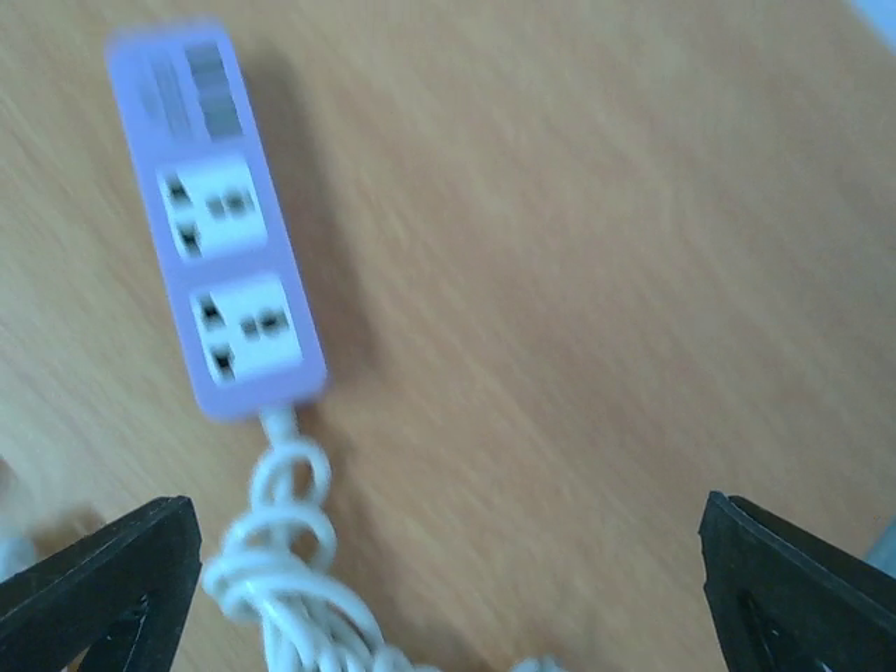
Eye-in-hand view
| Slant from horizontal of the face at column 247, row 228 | 2 deg |
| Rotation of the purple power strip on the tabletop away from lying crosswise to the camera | 72 deg |
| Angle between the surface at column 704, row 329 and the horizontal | 0 deg |
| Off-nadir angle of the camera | 13 deg |
